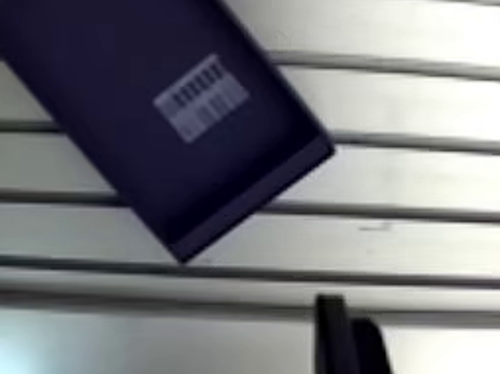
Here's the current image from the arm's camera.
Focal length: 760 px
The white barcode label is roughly 5 centimeters across.
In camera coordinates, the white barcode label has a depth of 47 centimeters.
